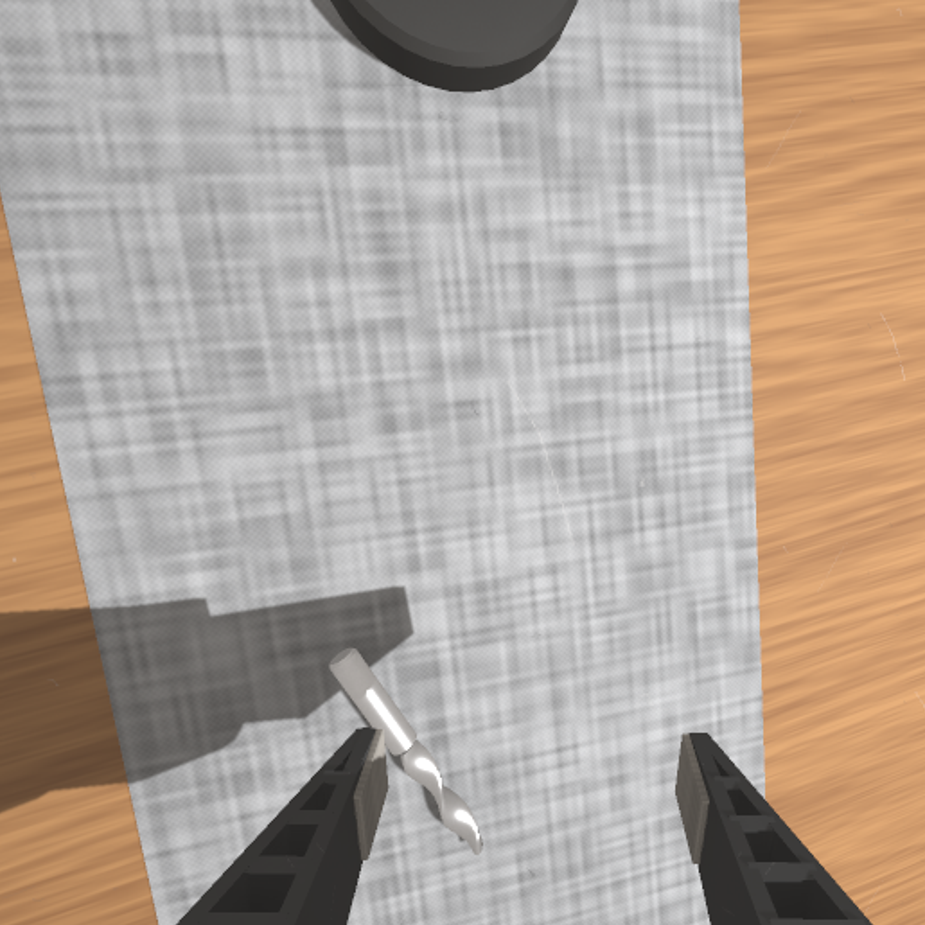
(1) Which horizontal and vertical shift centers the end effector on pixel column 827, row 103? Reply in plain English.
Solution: The horizontal and vertical correction to target pixel column 827, row 103 is 118 mm right and 164 mm up.
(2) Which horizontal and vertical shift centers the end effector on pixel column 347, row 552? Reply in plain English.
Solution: The horizontal and vertical correction to target pixel column 347, row 552 is 69 mm left and 4 mm up.
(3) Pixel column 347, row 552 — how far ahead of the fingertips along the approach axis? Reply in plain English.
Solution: The approach-axis offset between the TCP and pixel column 347, row 552 is 95 mm.
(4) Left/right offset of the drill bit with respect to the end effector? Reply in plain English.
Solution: Seen from the wrist camera, the drill bit is offset from the fingertips by 50 mm left.
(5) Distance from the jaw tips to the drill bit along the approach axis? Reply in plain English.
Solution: The gripper's remaining advance to be level with the drill bit is 72 mm.
